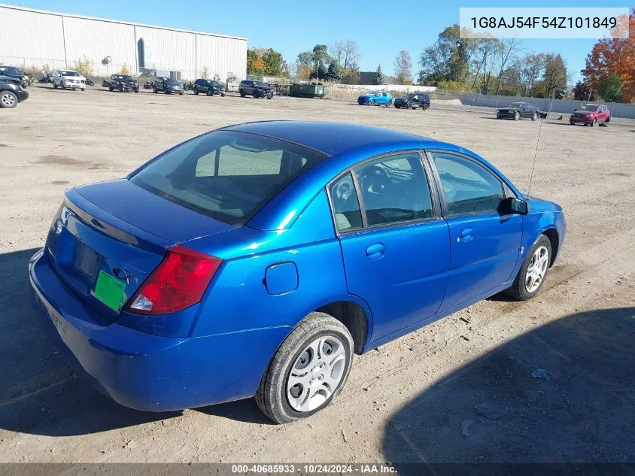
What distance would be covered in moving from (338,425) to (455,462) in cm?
69

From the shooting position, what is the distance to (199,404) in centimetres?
263

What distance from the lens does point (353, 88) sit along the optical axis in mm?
69619

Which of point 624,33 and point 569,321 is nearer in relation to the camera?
point 569,321

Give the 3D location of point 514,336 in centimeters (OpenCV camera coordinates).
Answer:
(167, 83, 427)

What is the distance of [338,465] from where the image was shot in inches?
107

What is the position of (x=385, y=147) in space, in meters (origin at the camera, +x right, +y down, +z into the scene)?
(0.46, -0.61, 3.42)

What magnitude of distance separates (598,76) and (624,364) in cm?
7630

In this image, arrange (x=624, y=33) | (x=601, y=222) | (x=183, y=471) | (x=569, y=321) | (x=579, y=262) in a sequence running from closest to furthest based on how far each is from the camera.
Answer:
(x=183, y=471) < (x=569, y=321) < (x=579, y=262) < (x=601, y=222) < (x=624, y=33)

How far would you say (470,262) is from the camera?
3860 millimetres

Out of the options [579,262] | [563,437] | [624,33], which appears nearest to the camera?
[563,437]

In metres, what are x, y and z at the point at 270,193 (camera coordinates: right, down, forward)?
(-0.27, -0.26, 2.92)

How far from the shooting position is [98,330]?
2483 millimetres

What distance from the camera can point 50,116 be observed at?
18.7 m

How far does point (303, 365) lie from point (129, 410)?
1.08 metres

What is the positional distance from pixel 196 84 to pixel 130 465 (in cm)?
4980

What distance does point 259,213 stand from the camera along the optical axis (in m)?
2.76

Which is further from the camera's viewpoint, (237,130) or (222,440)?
(237,130)

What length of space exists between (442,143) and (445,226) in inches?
28.3

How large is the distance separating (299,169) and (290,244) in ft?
1.97

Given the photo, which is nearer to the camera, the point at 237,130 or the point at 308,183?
the point at 308,183

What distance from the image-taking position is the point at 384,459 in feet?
9.14

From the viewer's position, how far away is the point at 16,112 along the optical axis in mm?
19196
